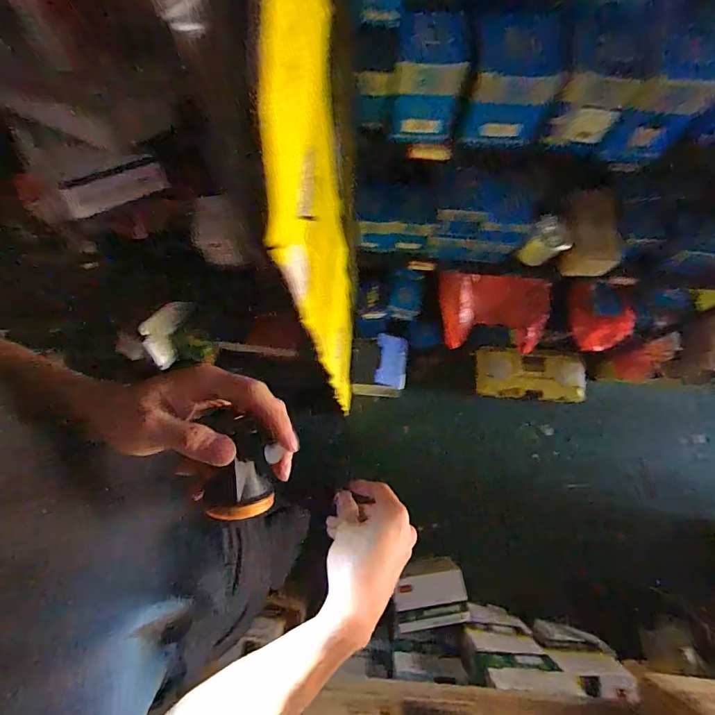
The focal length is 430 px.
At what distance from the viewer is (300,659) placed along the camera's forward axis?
0.393 m

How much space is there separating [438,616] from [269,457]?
1.312m

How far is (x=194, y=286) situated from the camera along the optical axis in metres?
0.664

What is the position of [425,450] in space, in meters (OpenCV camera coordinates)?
(0.299, 0.408, 1.894)

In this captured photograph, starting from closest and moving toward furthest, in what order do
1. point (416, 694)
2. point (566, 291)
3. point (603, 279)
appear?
1. point (416, 694)
2. point (603, 279)
3. point (566, 291)

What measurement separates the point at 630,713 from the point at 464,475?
3.523 feet

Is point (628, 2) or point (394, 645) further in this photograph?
point (394, 645)

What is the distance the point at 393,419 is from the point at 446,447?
0.262 m

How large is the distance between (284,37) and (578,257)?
2.514ft

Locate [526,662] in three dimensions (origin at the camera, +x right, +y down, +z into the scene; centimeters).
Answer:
(41.9, 75.7, 107.6)

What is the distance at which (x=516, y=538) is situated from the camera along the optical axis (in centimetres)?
166.9

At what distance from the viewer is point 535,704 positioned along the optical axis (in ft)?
2.642

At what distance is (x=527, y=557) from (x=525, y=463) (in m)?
0.346

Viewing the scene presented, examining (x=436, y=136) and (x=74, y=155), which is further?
(x=436, y=136)

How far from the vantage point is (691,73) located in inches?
18.30

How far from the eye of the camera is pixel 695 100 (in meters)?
0.489

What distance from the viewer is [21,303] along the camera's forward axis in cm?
60.5

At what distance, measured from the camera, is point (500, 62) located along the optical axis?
1.559 feet

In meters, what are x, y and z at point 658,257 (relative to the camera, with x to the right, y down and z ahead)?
(0.625, -0.207, 0.900)

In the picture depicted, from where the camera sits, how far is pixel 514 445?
5.828 ft

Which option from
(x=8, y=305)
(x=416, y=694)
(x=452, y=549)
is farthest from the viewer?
(x=452, y=549)

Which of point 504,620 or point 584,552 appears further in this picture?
point 584,552

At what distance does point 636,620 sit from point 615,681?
37.2 cm
